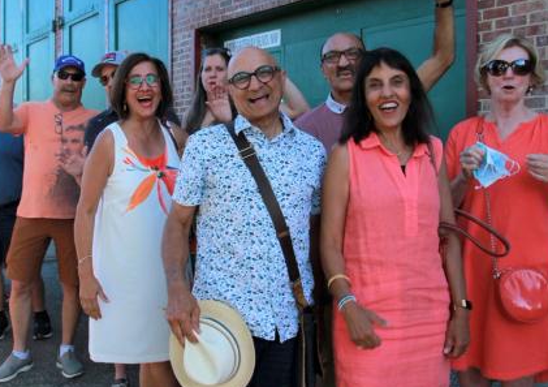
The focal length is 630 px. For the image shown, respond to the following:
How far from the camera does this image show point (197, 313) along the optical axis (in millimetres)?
2220

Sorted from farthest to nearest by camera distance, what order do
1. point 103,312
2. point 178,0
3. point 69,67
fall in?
1. point 178,0
2. point 69,67
3. point 103,312

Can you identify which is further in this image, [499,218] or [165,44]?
[165,44]

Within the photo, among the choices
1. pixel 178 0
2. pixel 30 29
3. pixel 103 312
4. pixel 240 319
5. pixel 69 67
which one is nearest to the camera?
pixel 240 319

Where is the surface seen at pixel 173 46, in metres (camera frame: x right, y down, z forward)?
(-1.24, -1.83, 7.92)

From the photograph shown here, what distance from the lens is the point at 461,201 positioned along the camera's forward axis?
2622mm

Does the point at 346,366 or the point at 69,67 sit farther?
the point at 69,67

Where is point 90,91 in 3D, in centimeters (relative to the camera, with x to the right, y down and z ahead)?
(-295, -163, 1029)

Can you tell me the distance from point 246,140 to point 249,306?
0.59 metres

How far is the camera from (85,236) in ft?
9.38

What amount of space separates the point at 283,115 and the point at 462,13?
299 centimetres

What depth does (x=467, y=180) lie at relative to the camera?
8.22 ft

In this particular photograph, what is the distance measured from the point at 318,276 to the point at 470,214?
0.67 meters

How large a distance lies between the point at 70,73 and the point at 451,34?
250 centimetres

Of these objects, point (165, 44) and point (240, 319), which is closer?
point (240, 319)

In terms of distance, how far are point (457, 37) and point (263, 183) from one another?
3313 millimetres

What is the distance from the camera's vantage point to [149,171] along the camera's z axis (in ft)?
9.66

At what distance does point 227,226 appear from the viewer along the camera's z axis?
224 cm

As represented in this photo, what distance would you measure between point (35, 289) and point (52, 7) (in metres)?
7.99

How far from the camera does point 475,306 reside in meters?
2.50

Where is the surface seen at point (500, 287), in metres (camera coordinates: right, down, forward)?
(0.85, 0.35, 2.34)

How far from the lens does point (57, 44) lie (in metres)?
11.5

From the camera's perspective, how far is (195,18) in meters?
7.46
